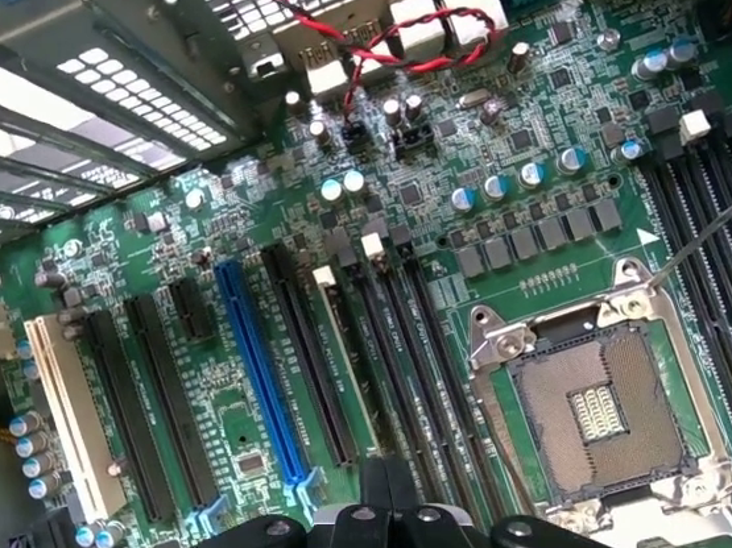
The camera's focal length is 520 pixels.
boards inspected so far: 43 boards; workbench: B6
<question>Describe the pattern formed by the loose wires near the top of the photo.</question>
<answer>The red and black wires are twisted around each other in a spiral.</answer>
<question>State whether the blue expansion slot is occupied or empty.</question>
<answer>It is empty.</answer>
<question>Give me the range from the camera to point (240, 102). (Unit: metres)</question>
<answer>0.195 m</answer>
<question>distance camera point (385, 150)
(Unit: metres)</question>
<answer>0.205 m</answer>
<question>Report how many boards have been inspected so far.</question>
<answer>43 boards have been inspected so far.</answer>
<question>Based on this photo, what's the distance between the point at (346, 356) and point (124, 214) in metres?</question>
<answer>0.113 m</answer>
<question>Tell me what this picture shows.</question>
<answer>A green computer motherboard inside a metal case is seen from above, with a processor socket, memory slots and expansion slots, and a black gripper at the bottom edge.</answer>
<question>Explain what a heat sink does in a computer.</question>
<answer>A heat sink draws heat away from a hot component, such as the processor, and releases it into the air.</answer>
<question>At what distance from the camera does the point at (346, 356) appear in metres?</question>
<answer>0.194 m</answer>
